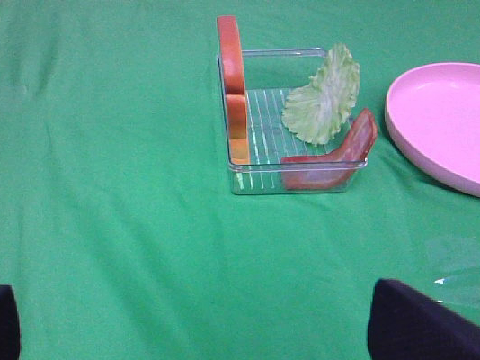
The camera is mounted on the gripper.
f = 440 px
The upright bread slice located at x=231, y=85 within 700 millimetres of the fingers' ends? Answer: yes
